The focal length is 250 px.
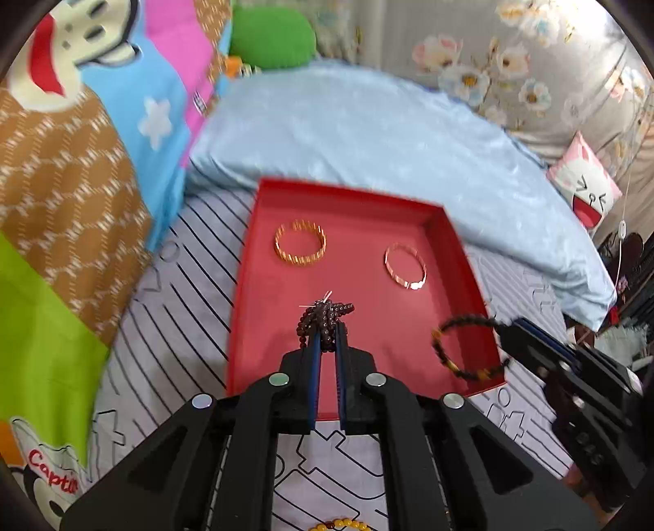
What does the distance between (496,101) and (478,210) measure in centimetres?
85.7

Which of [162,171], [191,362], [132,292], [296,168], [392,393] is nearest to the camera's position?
[392,393]

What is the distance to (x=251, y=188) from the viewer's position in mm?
315

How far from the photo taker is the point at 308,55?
650 mm

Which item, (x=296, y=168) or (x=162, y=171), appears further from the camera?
(x=296, y=168)

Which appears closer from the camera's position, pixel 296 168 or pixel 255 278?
pixel 255 278

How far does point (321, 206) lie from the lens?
305mm

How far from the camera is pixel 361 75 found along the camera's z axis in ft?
2.319

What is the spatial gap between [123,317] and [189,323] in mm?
81

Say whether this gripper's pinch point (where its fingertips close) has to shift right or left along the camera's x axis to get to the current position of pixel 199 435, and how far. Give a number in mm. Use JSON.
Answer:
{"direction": "left", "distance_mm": 33}

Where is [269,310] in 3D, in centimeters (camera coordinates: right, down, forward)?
(-5.4, 4.2, 23.1)

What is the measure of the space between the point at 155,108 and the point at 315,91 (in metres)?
0.442

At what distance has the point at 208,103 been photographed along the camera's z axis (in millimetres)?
330

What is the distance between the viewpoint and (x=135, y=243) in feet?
0.678

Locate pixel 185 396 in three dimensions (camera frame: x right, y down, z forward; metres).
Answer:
(-0.119, 0.110, 0.166)

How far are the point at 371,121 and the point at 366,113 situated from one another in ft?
0.138

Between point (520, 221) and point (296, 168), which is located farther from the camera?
point (520, 221)

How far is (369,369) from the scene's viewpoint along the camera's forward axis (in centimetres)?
8.8

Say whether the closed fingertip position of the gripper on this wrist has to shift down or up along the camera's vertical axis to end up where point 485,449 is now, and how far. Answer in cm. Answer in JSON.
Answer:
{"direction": "down", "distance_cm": 1.6}

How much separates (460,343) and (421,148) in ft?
1.235

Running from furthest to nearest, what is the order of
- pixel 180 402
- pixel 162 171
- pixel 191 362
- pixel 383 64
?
1. pixel 383 64
2. pixel 162 171
3. pixel 191 362
4. pixel 180 402

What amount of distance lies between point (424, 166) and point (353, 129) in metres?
0.145

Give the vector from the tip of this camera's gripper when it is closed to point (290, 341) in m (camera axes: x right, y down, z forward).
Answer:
(-0.032, 0.034, 0.088)

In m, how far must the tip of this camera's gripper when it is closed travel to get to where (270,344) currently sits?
0.102

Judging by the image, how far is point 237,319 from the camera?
182 mm

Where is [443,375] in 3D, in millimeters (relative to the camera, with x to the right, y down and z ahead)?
(122, 114, 223)

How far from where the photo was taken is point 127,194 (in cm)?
17.9
